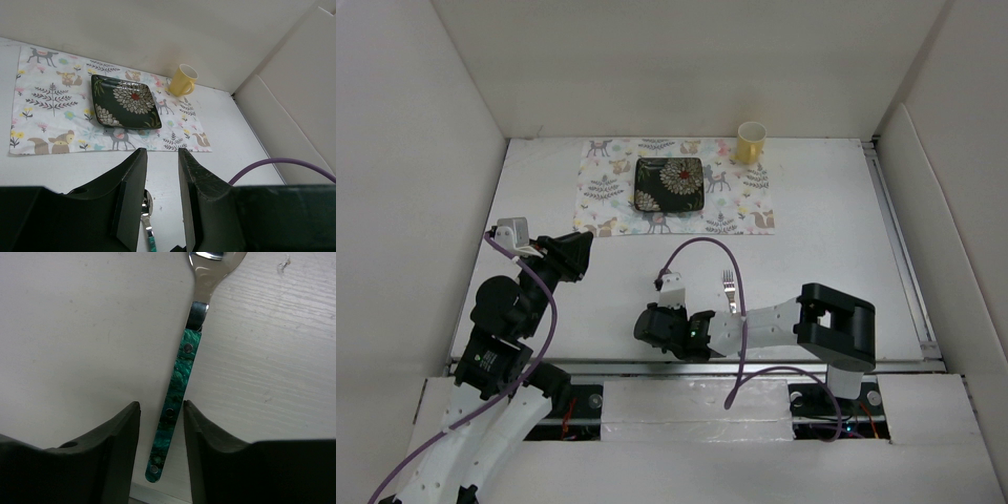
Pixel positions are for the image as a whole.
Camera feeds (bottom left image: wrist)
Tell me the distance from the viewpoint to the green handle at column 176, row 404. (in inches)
5.9
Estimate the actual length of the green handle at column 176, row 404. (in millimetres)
119
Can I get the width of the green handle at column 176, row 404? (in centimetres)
1.2
